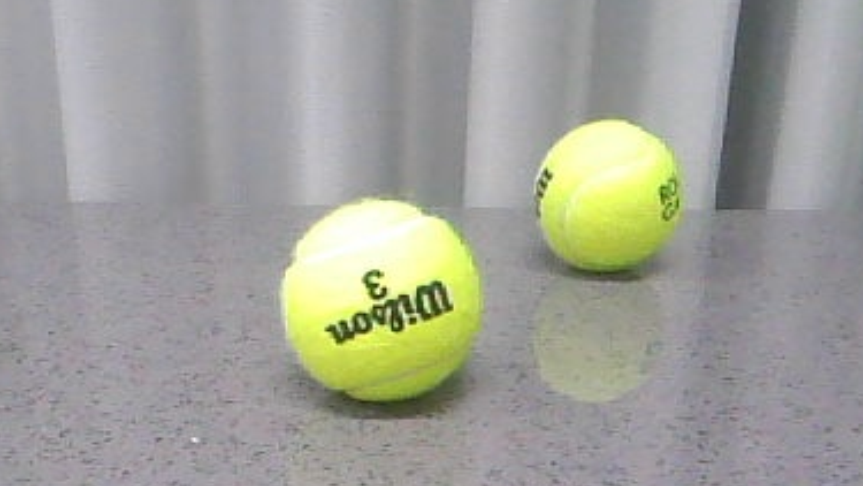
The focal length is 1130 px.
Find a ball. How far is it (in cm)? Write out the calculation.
Pixel: (383, 282)
Edge pixels: (281, 299), (482, 299)
Size in pixels = 482 - 281 = 201 px
True size ≈ 6.7 cm
Depth = focal length × true size / size in pixels = 1130 × 6.7 / 201 = 37.7 cm
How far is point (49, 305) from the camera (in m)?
0.494
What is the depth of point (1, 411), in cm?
39.0
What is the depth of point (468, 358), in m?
0.432
